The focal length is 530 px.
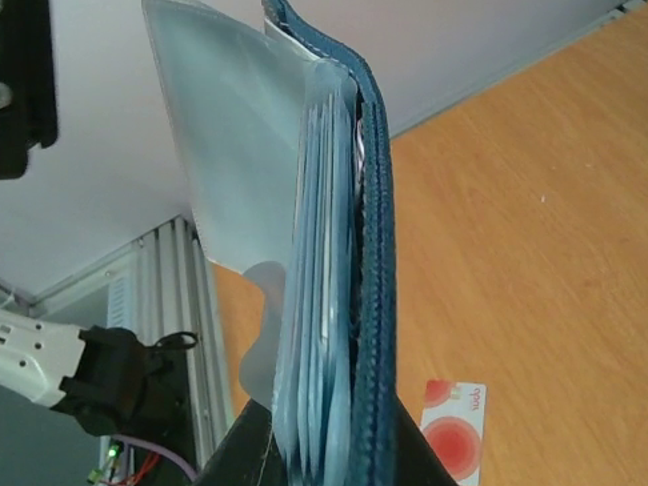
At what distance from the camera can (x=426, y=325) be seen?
0.524 metres

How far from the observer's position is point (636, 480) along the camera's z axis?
0.384 meters

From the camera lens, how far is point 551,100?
62.2 centimetres

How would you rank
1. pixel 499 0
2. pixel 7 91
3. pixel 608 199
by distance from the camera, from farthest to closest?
pixel 499 0 > pixel 608 199 > pixel 7 91

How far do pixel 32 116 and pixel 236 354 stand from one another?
482 mm

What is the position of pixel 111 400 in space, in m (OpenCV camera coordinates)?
(-0.191, 0.141, 0.473)

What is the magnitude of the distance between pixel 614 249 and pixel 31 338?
529 millimetres

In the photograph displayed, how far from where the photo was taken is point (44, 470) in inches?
24.47

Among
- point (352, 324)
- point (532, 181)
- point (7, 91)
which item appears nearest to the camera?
point (352, 324)

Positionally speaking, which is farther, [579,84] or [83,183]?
[83,183]

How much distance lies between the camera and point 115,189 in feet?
2.387

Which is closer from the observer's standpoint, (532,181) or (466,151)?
(532,181)

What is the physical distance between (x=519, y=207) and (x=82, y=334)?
1.485ft

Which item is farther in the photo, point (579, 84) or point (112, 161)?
point (112, 161)

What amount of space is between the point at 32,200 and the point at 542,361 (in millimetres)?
654

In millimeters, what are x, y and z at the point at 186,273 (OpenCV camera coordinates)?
(-188, 41, 717)

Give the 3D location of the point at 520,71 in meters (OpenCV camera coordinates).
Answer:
(0.257, -0.225, 0.674)

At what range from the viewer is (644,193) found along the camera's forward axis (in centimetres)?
50.5

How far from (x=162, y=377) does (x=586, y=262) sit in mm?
470

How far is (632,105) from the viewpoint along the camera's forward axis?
56.8cm

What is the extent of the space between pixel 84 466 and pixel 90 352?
7.94 inches

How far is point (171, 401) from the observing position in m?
0.565

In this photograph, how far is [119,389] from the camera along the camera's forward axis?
0.481 m
